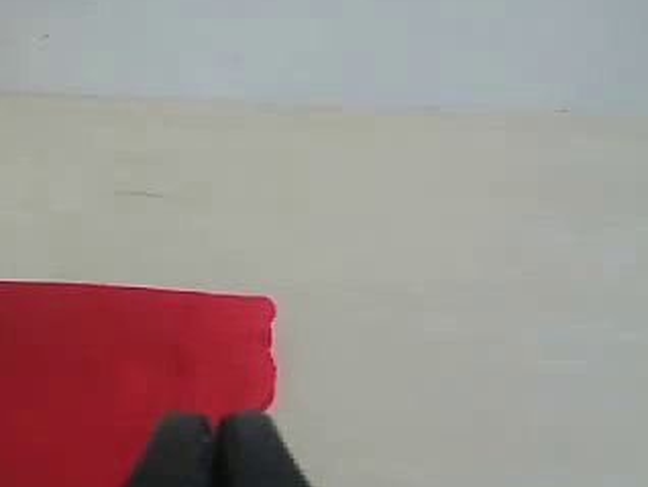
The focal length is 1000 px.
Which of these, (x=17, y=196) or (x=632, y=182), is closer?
(x=17, y=196)

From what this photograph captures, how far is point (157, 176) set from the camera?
23.32 inches

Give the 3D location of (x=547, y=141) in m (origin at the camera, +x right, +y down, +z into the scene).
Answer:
(0.143, -0.066, 0.671)

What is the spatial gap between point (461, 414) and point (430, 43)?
31.3 centimetres

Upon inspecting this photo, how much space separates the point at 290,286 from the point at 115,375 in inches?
4.73

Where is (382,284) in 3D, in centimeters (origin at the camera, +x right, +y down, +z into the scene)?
(2.9, 2.0, 51.6)

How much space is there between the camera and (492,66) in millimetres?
687

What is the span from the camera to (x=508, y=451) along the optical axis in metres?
0.42

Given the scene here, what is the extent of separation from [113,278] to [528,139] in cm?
30.7

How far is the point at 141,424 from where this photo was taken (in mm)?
395

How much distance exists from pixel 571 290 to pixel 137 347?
226 mm

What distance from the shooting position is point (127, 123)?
2.124 feet

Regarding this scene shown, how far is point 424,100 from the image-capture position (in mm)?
700

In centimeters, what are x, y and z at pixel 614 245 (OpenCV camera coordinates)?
(15.5, 0.1, 56.8)

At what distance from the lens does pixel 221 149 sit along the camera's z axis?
62.7 centimetres

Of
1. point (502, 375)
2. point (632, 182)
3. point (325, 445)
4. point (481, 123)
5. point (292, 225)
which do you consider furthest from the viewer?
point (481, 123)

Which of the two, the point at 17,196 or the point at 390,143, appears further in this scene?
the point at 390,143

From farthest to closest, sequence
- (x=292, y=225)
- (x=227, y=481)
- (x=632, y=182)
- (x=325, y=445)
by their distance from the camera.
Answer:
(x=632, y=182), (x=292, y=225), (x=325, y=445), (x=227, y=481)

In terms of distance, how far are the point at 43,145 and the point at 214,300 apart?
0.21 metres

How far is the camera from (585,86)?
0.70 m

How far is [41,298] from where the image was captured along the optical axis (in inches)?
17.52

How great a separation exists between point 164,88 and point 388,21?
0.518 feet

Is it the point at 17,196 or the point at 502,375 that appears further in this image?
the point at 17,196
